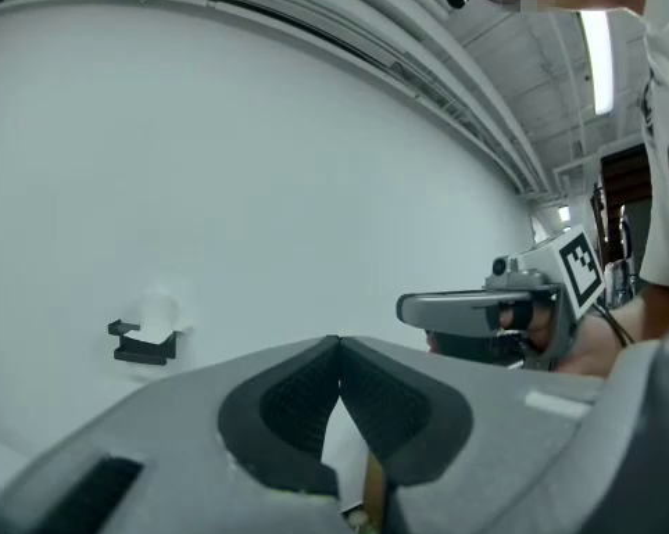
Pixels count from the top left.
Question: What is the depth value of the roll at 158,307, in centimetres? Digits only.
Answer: 50.7

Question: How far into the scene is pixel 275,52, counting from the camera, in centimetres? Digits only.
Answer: 69.2

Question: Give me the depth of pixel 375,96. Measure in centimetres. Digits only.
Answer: 98.9

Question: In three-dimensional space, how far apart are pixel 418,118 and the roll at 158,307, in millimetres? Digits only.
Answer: 1724

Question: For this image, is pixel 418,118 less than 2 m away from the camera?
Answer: Yes.

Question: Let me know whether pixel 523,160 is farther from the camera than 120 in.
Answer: No.

